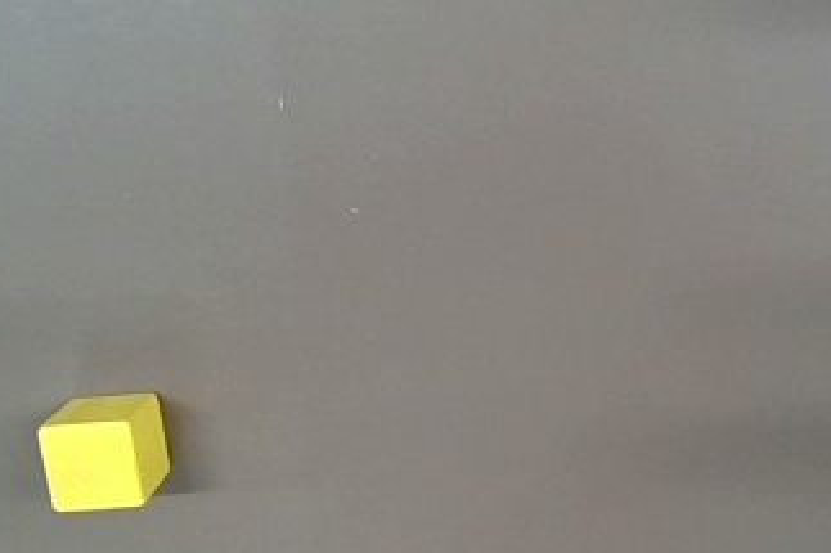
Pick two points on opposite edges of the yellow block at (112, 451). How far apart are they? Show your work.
Physical size ≈ 6.4 cm
Edges: (43, 457), (166, 448)
Apparent size = sqrt((166 - 43)^2 + (457 - 448)^2) = 123 px
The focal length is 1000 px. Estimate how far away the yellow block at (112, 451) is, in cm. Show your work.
Distance from the camera = focal length * physical size / apparent size = 1000 * 6.4 / 123 = 52.0 cm
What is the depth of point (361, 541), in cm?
58.6
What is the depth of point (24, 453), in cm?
56.9
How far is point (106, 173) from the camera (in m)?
0.529
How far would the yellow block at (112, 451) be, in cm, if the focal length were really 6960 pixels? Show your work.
Distance from the camera = focal length * physical size / apparent size = 6960 * 6.4 / 123 = 362.1 cm
